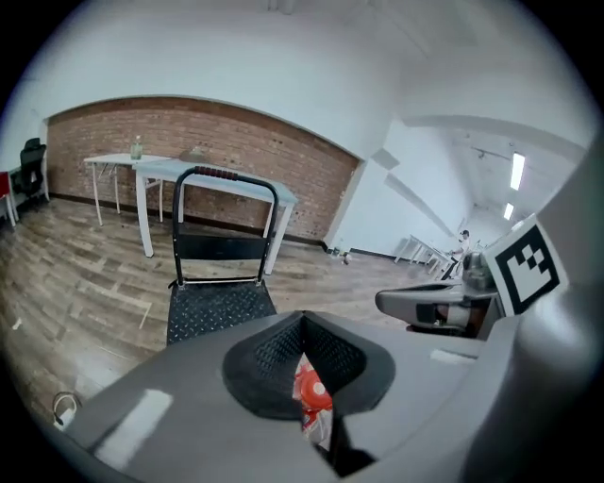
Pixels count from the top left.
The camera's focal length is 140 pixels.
> Compute the depth of the surface at (257, 141) in camera coordinates. Answer in a sentence.
As far as I can tell, the surface at (257, 141) is 1.31 m from the camera.
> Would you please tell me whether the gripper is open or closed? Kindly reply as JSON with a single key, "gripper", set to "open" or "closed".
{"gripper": "open"}
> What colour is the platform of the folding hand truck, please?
Black
> The surface at (321, 184) from the surface at (290, 209), distance? Answer in a sentence.
The vector from the surface at (321, 184) to the surface at (290, 209) has a length of 0.97 m.
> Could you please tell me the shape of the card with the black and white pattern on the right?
Square
